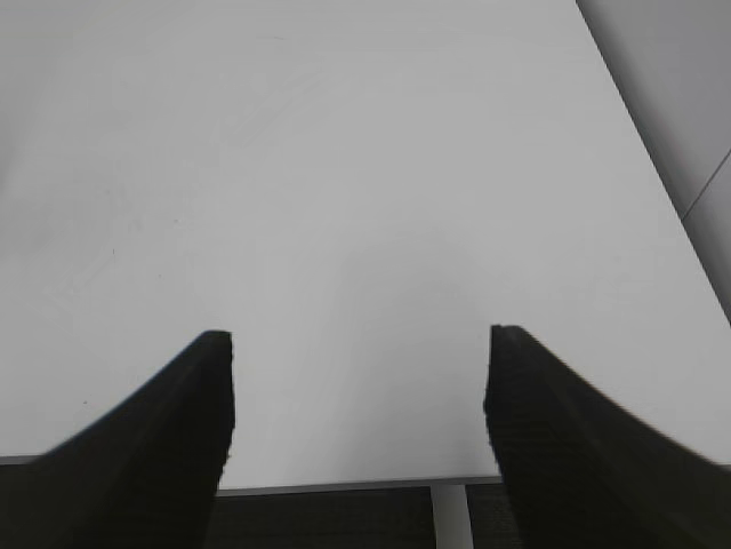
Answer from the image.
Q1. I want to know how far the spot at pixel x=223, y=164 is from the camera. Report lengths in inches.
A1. 18 inches

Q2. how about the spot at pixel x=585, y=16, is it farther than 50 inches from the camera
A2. no

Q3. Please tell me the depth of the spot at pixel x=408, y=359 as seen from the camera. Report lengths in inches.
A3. 14 inches

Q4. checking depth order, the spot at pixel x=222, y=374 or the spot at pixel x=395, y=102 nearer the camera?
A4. the spot at pixel x=222, y=374

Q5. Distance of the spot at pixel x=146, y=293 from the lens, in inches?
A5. 15 inches

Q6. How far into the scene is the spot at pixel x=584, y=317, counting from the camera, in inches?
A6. 15 inches

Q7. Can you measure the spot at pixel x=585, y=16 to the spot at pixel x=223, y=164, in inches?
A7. 18 inches

